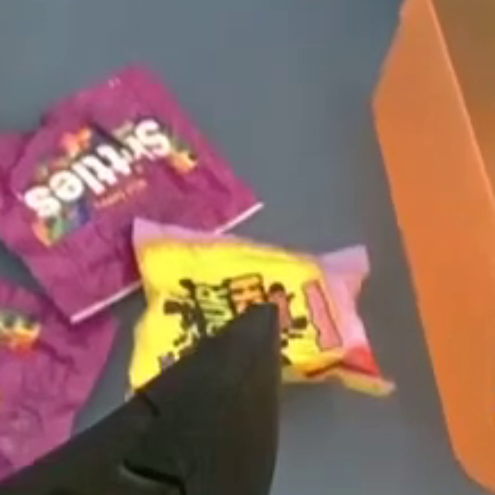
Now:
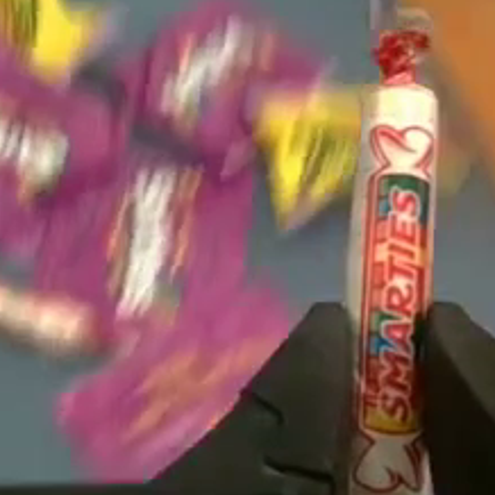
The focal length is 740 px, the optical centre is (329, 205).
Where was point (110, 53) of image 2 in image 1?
out of view
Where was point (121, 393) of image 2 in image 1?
out of view
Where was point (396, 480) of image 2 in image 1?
moved
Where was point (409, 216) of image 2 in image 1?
moved
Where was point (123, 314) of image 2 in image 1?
out of view
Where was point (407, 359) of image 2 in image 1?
moved
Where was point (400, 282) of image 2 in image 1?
moved
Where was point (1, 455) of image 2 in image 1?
out of view
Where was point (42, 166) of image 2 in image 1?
out of view
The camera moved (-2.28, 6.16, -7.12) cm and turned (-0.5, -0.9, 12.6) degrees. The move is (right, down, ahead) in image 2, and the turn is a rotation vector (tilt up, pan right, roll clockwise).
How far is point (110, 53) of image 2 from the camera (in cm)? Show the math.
In image 1: out of view, so can't triangulate
Depth by eye ≈ 32.6 cm
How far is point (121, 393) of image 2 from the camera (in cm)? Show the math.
In image 1: out of view, so can't triangulate
Depth by eye ≈ 24.3 cm
